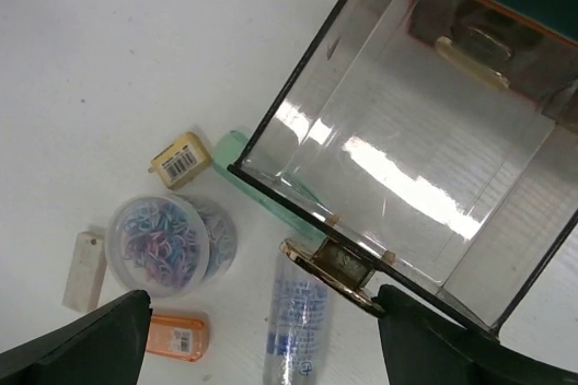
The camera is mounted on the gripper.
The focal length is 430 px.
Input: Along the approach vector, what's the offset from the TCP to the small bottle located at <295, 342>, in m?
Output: 0.032 metres
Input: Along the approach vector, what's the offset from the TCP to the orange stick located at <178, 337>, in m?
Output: 0.051 metres
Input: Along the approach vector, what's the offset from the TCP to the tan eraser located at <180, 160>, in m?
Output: 0.130 metres
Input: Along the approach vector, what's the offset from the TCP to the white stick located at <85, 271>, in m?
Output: 0.092 metres
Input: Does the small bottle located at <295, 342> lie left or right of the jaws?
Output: right
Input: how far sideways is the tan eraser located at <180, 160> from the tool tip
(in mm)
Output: left by 54 millimetres
